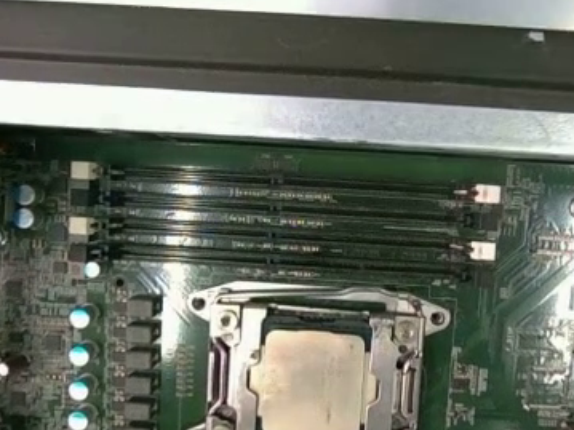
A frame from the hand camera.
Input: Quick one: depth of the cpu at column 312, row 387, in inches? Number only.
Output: 9.6
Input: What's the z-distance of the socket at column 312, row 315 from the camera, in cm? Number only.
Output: 24.9
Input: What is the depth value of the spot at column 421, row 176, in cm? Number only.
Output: 24.5
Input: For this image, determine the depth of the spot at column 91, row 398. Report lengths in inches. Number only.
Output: 10.3
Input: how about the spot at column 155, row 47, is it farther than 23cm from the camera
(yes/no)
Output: no
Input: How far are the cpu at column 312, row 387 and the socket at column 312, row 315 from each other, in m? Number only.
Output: 0.028
